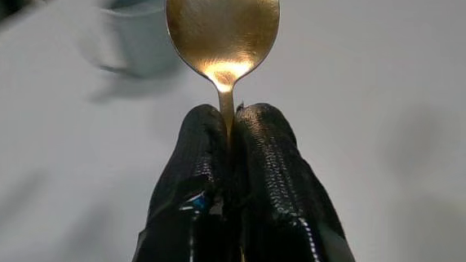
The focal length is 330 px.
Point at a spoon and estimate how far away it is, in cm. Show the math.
Location: (222, 8)
Endpoints: (167, 23), (277, 23)
Apparent size = 277 - 167 = 110 px
Actual size ≈ 4.0 cm
Depth = focal length × actual size / apparent size = 330 × 4.0 / 110 = 12.0 cm
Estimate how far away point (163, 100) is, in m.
0.317
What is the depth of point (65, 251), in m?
0.211
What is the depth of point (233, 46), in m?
0.119
